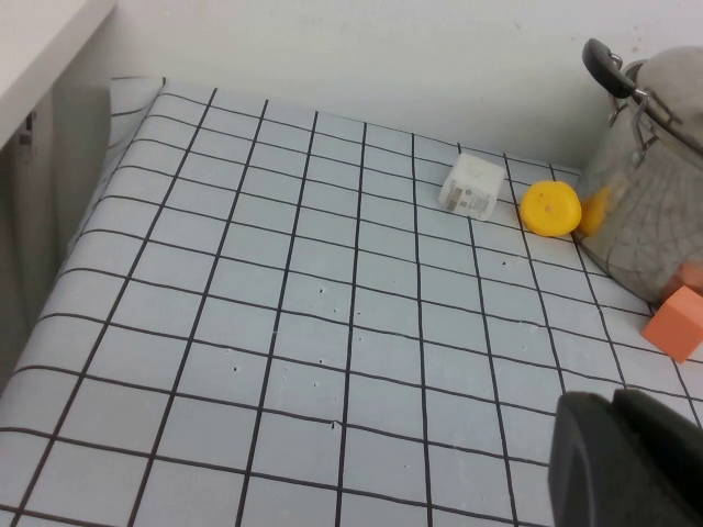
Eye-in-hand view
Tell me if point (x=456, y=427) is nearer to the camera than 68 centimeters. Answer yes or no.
yes
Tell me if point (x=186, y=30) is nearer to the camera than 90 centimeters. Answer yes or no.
yes
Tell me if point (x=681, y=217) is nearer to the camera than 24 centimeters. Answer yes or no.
no
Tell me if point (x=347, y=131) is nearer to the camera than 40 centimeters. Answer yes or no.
no
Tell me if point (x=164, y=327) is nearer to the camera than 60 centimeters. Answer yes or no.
yes
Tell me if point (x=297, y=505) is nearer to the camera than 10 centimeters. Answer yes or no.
no
